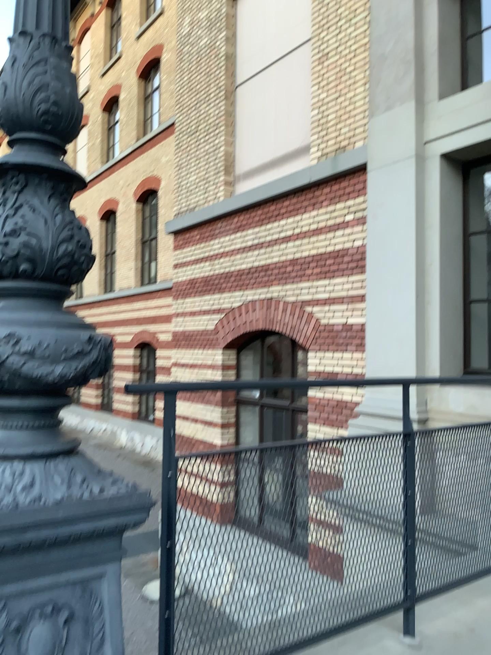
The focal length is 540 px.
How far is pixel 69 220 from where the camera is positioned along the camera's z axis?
1.33 m

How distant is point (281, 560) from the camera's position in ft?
5.88

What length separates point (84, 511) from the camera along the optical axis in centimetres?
120

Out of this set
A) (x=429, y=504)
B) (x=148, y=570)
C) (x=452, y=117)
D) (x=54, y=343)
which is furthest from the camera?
(x=452, y=117)

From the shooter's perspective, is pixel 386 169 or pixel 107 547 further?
pixel 386 169

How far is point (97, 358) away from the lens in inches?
53.0

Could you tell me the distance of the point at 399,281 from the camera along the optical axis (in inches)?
185

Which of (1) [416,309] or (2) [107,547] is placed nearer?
(2) [107,547]

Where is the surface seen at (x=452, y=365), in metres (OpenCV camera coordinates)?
(1.81, 0.40, 4.72)

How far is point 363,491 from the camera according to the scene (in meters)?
2.04

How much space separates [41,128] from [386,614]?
6.90 ft

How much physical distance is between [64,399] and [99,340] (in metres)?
0.17

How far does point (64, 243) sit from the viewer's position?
1.29 meters

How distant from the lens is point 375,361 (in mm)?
4812

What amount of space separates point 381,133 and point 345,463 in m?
3.75

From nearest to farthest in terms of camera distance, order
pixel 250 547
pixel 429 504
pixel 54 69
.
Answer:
pixel 54 69
pixel 250 547
pixel 429 504

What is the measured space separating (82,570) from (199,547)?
1.51 ft

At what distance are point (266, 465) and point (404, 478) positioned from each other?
70 cm

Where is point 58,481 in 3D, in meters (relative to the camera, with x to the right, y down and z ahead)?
(-0.42, 0.37, 1.24)

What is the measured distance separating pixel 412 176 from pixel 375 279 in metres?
0.93

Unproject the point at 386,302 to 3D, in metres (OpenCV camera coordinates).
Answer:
(1.25, -0.16, 4.78)

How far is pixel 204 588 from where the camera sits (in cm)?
162

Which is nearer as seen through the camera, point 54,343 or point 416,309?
point 54,343
